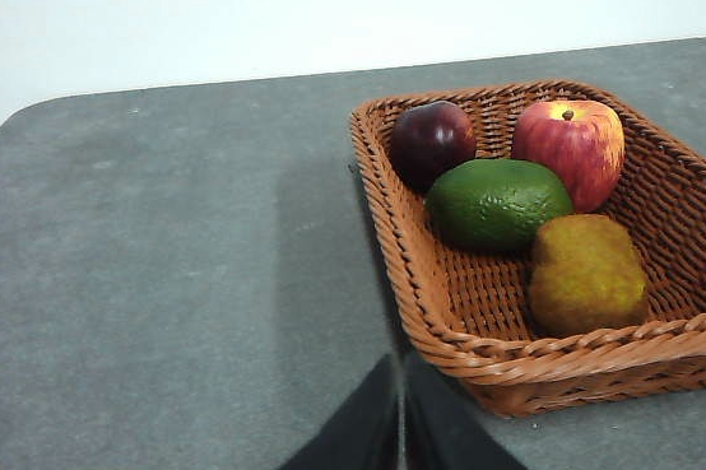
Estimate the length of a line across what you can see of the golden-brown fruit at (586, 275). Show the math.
True span ≈ 5.1 cm
Edges: (530, 275), (645, 275)
Apparent span = 645 − 530 = 115 px
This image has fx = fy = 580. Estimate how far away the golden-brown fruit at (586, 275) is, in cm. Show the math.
Depth = focal length × true span ÷ apparent span = 580 × 5.1 ÷ 115 = 25.7 cm
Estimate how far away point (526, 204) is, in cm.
31.6
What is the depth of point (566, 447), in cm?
24.6
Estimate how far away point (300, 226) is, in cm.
40.5
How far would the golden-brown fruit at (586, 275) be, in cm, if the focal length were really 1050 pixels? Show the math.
Depth = focal length × true span ÷ apparent span = 1050 × 5.1 ÷ 115 = 46.6 cm
